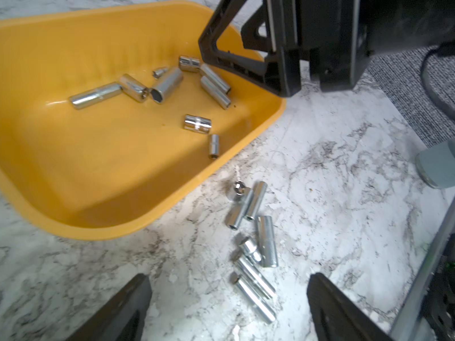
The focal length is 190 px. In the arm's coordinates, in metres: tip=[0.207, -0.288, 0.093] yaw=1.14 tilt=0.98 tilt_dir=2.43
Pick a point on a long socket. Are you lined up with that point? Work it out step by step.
Long socket: at (262, 308)
Spot straight below the gripper: (189, 278)
Error right in the image ~ 0.063 m
Error up in the image ~ -0.023 m
Image right, in the arm's axes = (cos(yaw), sin(yaw)) = (cos(1.14), sin(1.14)) = (0.418, 0.909)
Image up, in the arm's axes = (-sin(yaw), cos(yaw)) = (-0.909, 0.418)
Move = error right * image right + error up * image up = 0.063 * (0.418, 0.909) + (-0.023) * (-0.909, 0.418) = (0.047, 0.048) m
Target = tip + move = (0.207, -0.288) + (0.047, 0.048) = (0.254, -0.240) m
Distance to move = sqrt(0.047**2 + 0.048**2) = 0.067 m
Lined up (within 0.02 m)? 0.067 >= 0.02, so no
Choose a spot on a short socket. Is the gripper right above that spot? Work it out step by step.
Short socket: at (133, 88)
Spot straight below the gripper: (189, 278)
Error right in the image ~ -0.075 m
Error up in the image ~ 0.164 m
Image right, in the arm's axes = (cos(yaw), sin(yaw)) = (cos(1.14), sin(1.14)) = (0.418, 0.909)
Image up, in the arm's axes = (-sin(yaw), cos(yaw)) = (-0.909, 0.418)
Move = error right * image right + error up * image up = -0.075 * (0.418, 0.909) + 0.164 * (-0.909, 0.418) = (-0.180, 0.000) m
Target = tip + move = (0.207, -0.288) + (-0.180, 0.000) = (0.027, -0.288) m
Distance to move = sqrt((-0.180)**2 + 0.000**2) = 0.180 m
Lined up (within 0.02 m)? 0.180 >= 0.02, so no
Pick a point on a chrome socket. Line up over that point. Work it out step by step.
Chrome socket: at (93, 96)
Spot straight below the gripper: (189, 278)
Error right in the image ~ -0.106 m
Error up in the image ~ 0.144 m
Image right, in the arm's axes = (cos(yaw), sin(yaw)) = (cos(1.14), sin(1.14)) = (0.418, 0.909)
Image up, in the arm's axes = (-sin(yaw), cos(yaw)) = (-0.909, 0.418)
Move = error right * image right + error up * image up = -0.106 * (0.418, 0.909) + 0.144 * (-0.909, 0.418) = (-0.175, -0.036) m
Target = tip + move = (0.207, -0.288) + (-0.175, -0.036) = (0.032, -0.324) m
Distance to move = sqrt((-0.175)**2 + (-0.036)**2) = 0.179 m
Lined up before the move (within 0.02 m)? 0.179 >= 0.02, so no
